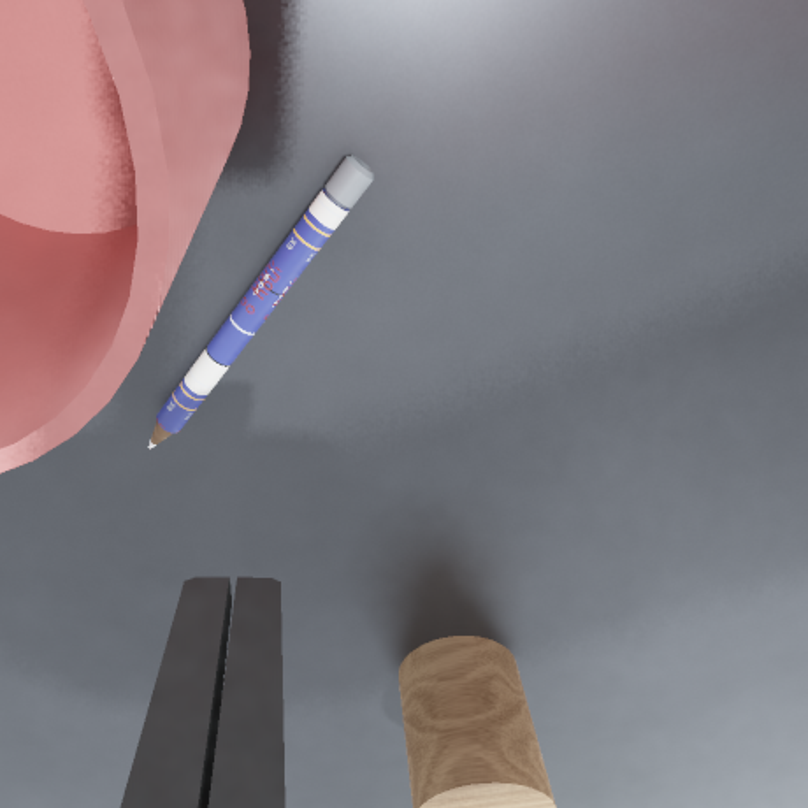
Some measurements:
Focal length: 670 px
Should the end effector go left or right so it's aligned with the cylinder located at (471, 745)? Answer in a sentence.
Pretty sure it's right.
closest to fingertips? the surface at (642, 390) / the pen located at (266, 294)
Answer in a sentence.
The pen located at (266, 294) is nearer.
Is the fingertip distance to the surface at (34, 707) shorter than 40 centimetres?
Yep
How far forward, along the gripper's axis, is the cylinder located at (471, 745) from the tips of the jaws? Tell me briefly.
4.2 centimetres ahead.
